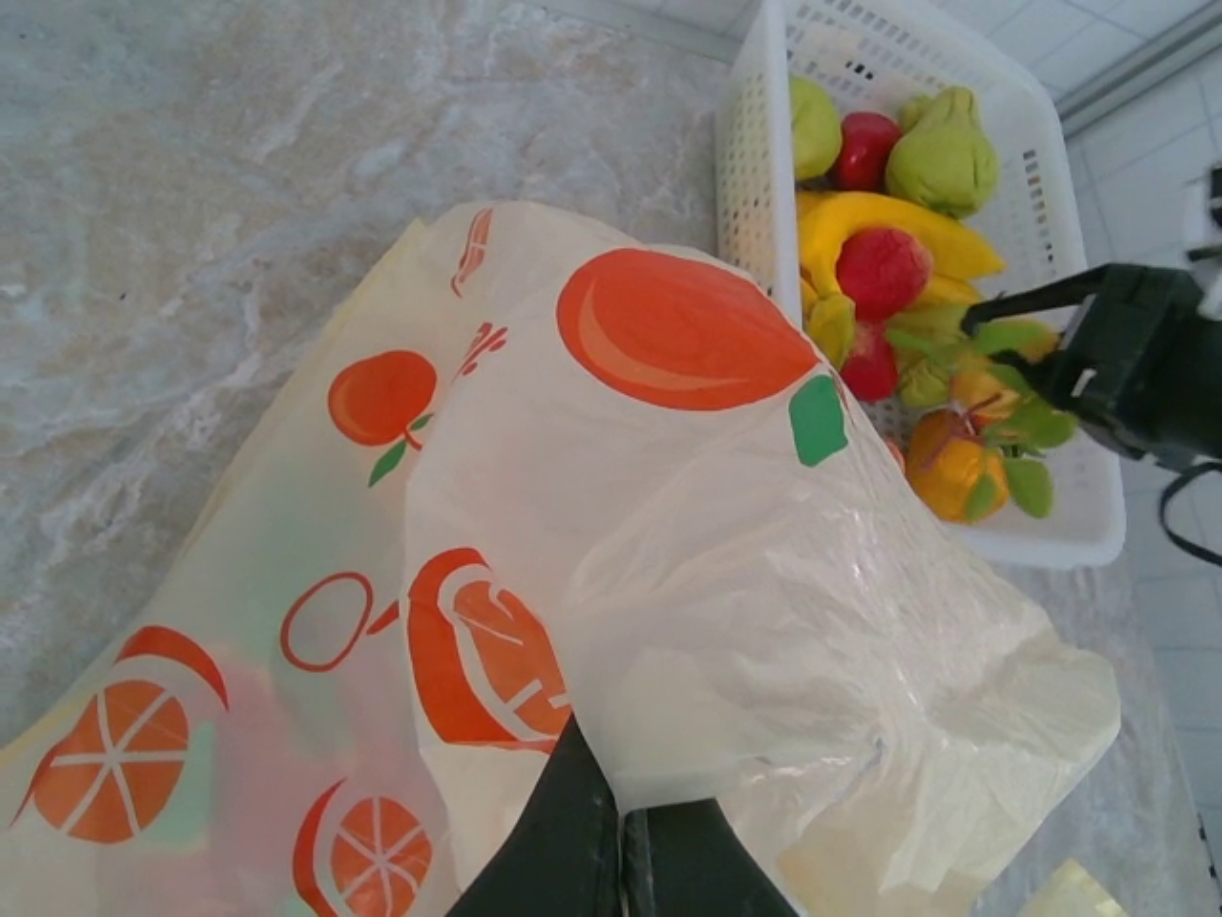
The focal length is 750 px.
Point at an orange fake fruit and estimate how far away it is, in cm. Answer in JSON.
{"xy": [951, 472], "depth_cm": 45.5}
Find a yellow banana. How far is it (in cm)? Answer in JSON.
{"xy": [833, 218], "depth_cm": 42.1}
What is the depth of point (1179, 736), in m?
0.67
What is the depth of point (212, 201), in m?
0.34
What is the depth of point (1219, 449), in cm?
30.1
